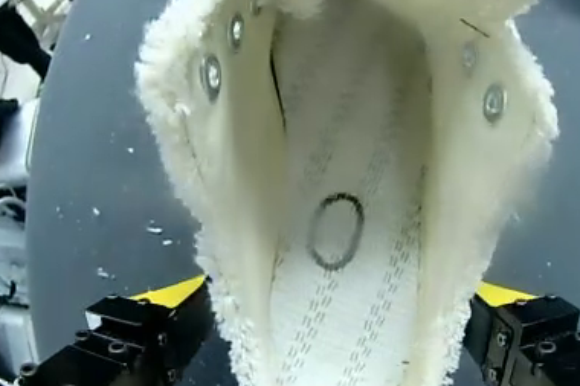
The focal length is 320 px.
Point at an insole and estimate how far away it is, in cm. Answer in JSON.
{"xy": [353, 70], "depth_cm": 15.6}
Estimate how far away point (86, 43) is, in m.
0.157
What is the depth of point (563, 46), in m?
0.202
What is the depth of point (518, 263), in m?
0.149
